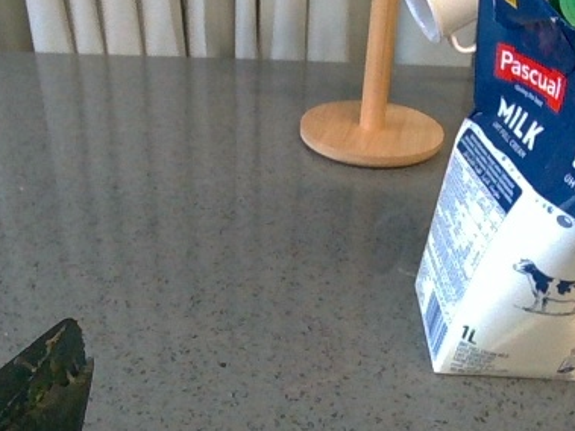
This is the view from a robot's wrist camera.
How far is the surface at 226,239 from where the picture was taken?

Roughly 15.7 in

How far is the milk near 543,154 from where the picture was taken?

Roughly 9.5 in

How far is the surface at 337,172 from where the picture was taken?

Roughly 19.3 in

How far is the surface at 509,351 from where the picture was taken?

Roughly 11.0 in

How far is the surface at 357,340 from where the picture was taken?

Roughly 12.5 in

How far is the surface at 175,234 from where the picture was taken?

Roughly 15.7 in

